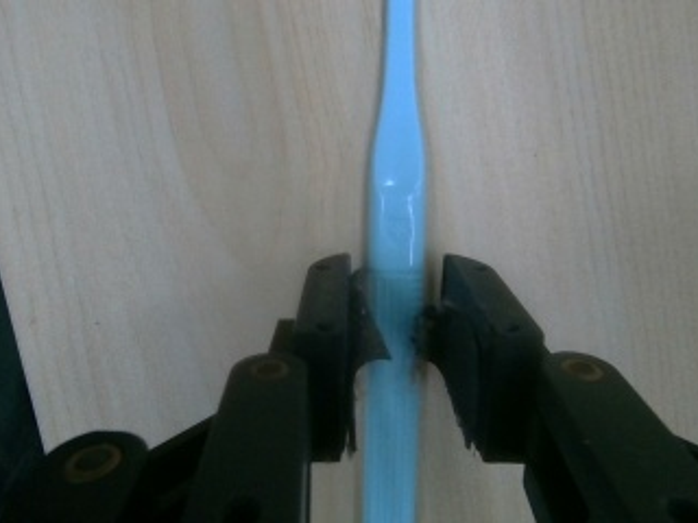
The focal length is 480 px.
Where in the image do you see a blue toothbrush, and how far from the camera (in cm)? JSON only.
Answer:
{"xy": [393, 219], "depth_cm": 11.0}

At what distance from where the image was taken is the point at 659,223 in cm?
11.1

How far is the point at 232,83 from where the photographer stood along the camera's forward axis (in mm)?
107

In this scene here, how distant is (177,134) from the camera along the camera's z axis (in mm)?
109

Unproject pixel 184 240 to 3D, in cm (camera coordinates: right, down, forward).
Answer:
(-3.9, -0.5, 11.2)

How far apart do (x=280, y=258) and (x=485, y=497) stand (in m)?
0.082

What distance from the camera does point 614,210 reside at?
111mm

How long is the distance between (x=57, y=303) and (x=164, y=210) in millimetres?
36

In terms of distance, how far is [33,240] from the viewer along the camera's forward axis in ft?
0.369

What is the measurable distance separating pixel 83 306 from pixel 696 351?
0.151 meters

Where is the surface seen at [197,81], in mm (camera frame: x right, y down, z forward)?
(-34, -41, 107)

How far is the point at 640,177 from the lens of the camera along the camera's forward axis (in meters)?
0.110

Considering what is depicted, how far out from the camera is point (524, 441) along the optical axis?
73mm

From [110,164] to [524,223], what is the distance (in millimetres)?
98

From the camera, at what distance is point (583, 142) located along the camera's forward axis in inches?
4.27
